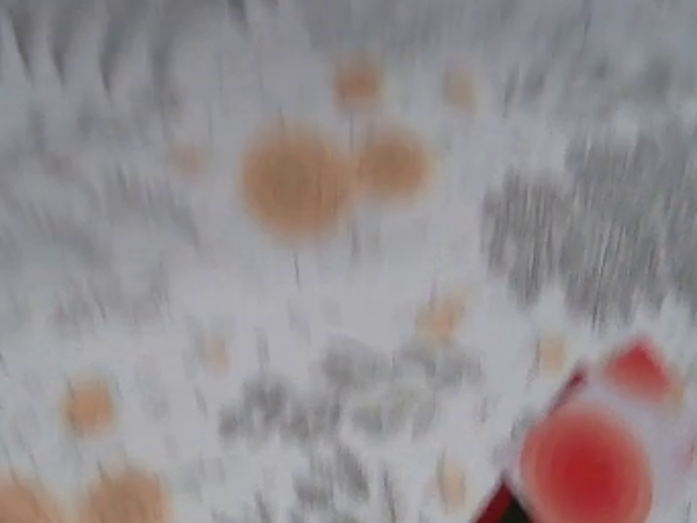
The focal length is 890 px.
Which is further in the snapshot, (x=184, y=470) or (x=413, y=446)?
(x=413, y=446)

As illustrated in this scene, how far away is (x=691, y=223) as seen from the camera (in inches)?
15.70

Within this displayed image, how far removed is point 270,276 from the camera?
13.20 inches

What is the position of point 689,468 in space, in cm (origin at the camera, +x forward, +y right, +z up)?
(35.6, 13.1, -8.1)

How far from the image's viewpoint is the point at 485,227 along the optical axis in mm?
369

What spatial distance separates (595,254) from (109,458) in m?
0.21

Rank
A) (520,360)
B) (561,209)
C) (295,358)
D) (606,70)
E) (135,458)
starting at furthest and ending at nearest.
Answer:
(606,70)
(561,209)
(520,360)
(295,358)
(135,458)

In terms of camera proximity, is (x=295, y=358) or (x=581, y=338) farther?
(x=581, y=338)

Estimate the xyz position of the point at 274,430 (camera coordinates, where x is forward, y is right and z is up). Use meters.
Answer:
(0.315, -0.027, -0.061)

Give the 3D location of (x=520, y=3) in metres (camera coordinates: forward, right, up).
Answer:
(0.416, 0.075, 0.116)

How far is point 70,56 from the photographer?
1.130 ft

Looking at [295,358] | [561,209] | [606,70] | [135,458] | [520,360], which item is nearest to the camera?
[135,458]

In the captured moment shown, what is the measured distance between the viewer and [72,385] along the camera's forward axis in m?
0.30

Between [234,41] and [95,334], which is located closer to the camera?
[95,334]

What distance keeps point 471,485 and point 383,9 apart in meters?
0.20

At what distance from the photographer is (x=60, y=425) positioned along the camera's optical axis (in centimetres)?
29.3

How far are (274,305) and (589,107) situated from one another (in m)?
0.17

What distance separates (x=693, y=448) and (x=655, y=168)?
0.12 metres

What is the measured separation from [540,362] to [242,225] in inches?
5.03

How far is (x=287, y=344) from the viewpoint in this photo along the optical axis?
32.7 centimetres

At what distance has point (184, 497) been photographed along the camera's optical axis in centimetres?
29.7

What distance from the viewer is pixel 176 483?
298 millimetres

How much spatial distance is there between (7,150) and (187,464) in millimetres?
136
